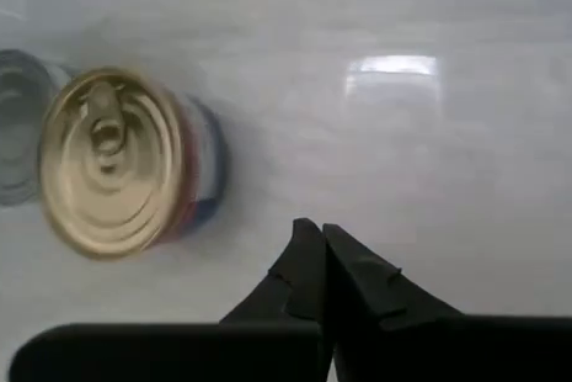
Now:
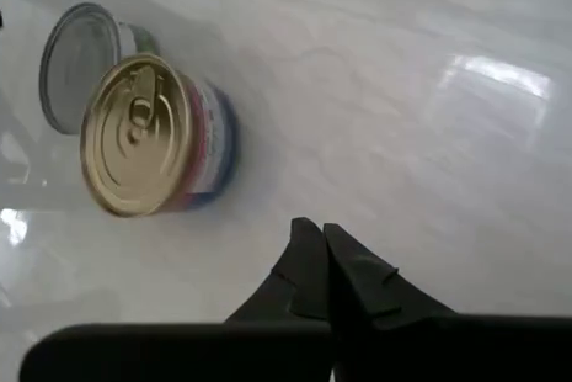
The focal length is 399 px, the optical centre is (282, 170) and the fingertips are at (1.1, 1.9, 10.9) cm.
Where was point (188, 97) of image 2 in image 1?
[165, 95]
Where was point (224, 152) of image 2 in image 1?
[216, 150]
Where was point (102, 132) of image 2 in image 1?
[63, 169]
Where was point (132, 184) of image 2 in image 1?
[114, 220]
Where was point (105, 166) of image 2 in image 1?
[75, 208]
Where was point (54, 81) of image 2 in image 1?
out of view
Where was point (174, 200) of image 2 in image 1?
[175, 219]
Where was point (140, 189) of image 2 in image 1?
[127, 223]
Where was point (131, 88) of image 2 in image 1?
[85, 113]
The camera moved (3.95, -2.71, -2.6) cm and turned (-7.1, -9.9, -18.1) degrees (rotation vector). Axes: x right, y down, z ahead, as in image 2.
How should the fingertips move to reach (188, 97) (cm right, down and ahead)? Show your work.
In image 1: (165, 95)
Lens distortion: small
With the camera's turn undone = (165, 95) rotated by (7.1, 9.9, 18.1) degrees = (270, 24)
Parallax in x = 270 - 188 = 82 px
Pixels from centre = 270 - 282 = -12 px
Depth = (focal length * move right - pixels from centre * move ahead) / parallax = (399 * 3.95 - (-12) * (-2.6)) / 82 = (1576.05 - 31.2) / 82 = 1544.85 / 82 = 18.8 cm
Right of the camera = (x - centre x) * depth / focal length = (188 - 282) * 18.8 / 399 = -4.4 cm
Down from the camera = (y - centre y) * depth / focal length = (97 - 170) * 18.8 / 399 = -3.4 cm
Offset = (right, down, depth) - fingertips = (-4.4, -3.4, 18.8) - (1.1, 1.9, 10.9) = (-5.5, -5.3, 7.9) cm
Between the fingers? no
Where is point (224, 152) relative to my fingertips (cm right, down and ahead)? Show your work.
In image 1: (216, 150)
Lens distortion: small
With the camera's turn undone = (216, 150) rotated by (7.1, 9.9, 18.1) degrees = (301, 92)
Parallax in x = 301 - 224 = 77 px
Pixels from centre = 301 - 282 = 19 px
Depth = (focal length * move right - pixels from centre * move ahead) / parallax = (399 * 3.95 - 19 * (-2.6)) / 77 = (1576.05 - (-49.4)) / 77 = 1625.45 / 77 = 21.1 cm
Right of the camera = (x - centre x) * depth / focal length = (224 - 282) * 21.1 / 399 = -3.1 cm
Down from the camera = (y - centre y) * depth / focal length = (152 - 170) * 21.1 / 399 = -1.0 cm
Offset = (right, down, depth) - fingertips = (-3.1, -1.0, 21.1) - (1.1, 1.9, 10.9) = (-4.2, -2.9, 10.2) cm
Between the fingers? no
